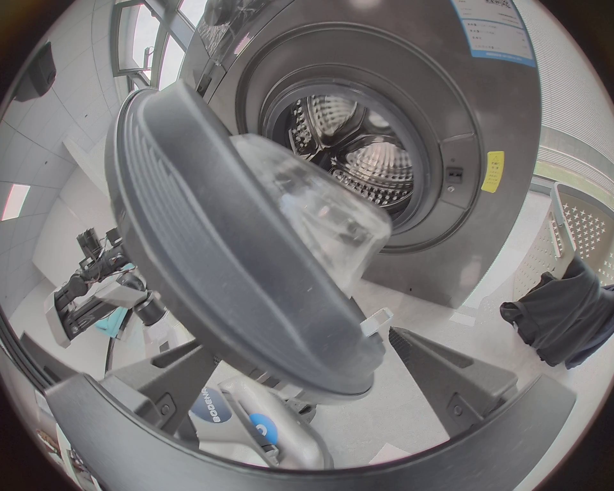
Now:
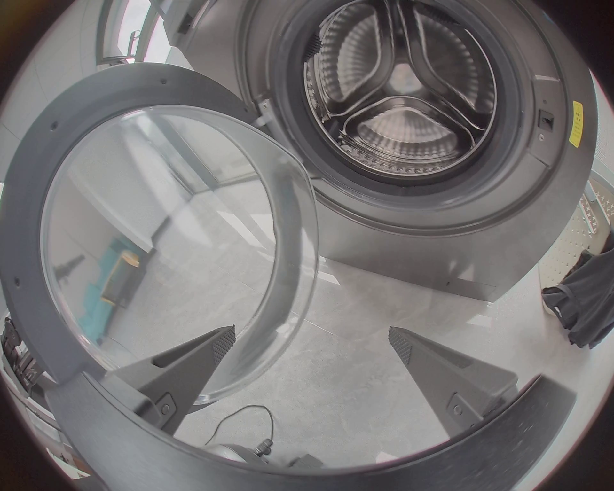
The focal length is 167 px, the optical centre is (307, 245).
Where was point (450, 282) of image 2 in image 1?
[412, 288]
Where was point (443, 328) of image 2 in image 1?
[407, 326]
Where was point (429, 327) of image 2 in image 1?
[395, 324]
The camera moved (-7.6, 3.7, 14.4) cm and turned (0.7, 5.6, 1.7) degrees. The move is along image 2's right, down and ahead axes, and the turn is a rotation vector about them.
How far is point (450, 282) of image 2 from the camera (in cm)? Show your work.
In image 1: (412, 288)
Lens distortion: too large to triangulate
Depth ≈ 33.3 cm
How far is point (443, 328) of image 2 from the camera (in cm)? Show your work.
In image 1: (407, 326)
Lens distortion: too large to triangulate
Depth ≈ 33.6 cm
